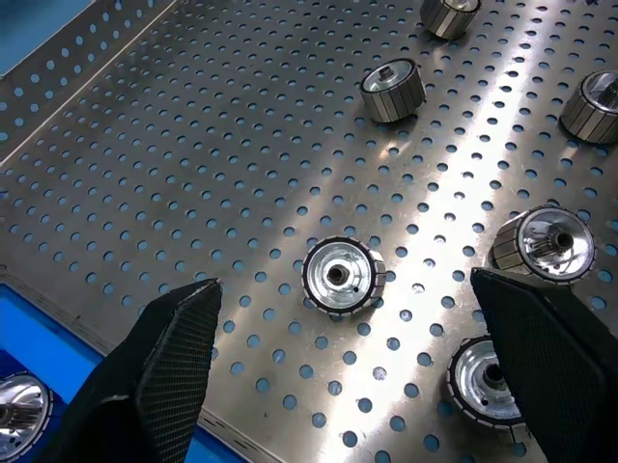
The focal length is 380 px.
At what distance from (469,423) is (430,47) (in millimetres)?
260

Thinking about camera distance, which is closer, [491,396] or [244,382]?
[491,396]

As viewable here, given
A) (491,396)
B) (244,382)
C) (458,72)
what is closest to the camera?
(491,396)

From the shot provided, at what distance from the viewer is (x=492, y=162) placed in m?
0.236

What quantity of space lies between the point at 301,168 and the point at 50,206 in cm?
19.4

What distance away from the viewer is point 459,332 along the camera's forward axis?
0.635 feet

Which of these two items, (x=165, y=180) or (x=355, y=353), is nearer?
(x=355, y=353)

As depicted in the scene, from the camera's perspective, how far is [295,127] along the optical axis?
0.908 feet

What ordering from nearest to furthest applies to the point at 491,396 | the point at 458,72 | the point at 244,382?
the point at 491,396 < the point at 244,382 < the point at 458,72

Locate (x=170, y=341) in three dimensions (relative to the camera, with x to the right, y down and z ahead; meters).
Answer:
(-0.026, 0.020, 0.071)

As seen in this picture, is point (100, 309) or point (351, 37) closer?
point (100, 309)

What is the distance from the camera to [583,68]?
26.1cm

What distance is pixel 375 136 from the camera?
0.260 meters

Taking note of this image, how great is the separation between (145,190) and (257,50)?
156mm

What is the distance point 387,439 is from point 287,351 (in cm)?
6.4

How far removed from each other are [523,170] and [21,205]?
0.359 metres

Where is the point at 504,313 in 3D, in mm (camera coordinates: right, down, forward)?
(45, 19, 89)

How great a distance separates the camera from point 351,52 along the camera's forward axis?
305 millimetres

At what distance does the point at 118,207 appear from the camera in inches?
10.74

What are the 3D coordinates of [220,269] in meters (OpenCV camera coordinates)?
(-0.056, 0.023, 0.235)

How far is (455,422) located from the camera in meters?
0.177

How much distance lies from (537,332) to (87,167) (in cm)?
32.3

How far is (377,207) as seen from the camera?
0.767 feet
